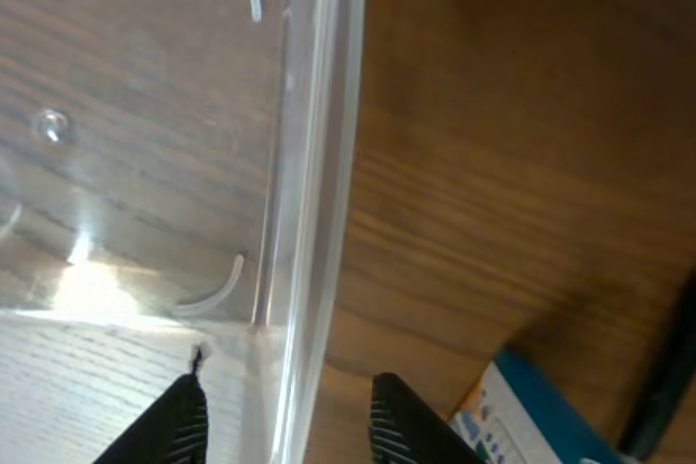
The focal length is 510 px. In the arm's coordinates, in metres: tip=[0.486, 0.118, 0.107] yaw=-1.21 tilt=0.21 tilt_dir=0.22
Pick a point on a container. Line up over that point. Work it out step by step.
Container: pixel (74, 111)
Going straight down, the gripper lands at: (278, 251)
Offset right in the image ~ -0.079 m
Offset up in the image ~ 0.056 m
Image right, in the arm's axes = (cos(yaw), sin(yaw)) = (cos(-1.21), sin(-1.21)) = (0.353, -0.936)
Image up, in the arm's axes = (-sin(yaw), cos(yaw)) = (0.936, 0.353)
Move = offset right * image right + offset up * image up = -0.079 * (0.353, -0.936) + 0.056 * (0.936, 0.353) = (0.025, 0.094) m
New position = tip + move = (0.486, 0.118) + (0.025, 0.094) = (0.511, 0.212) m
Length of the move = sqrt(0.025**2 + 0.094**2) = 0.097 m
Already lined up (within 0.02 m)? 0.097 >= 0.02, so no
